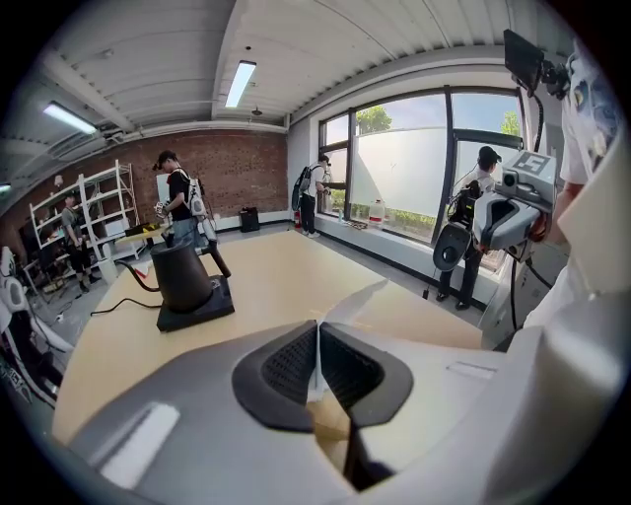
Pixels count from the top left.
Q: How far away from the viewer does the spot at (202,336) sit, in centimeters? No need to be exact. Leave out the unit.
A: 26
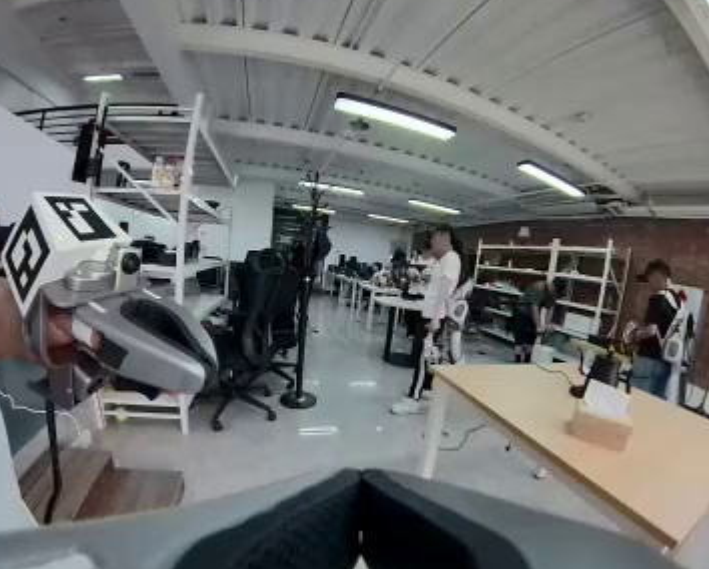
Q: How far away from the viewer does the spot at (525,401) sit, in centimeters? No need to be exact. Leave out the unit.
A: 88
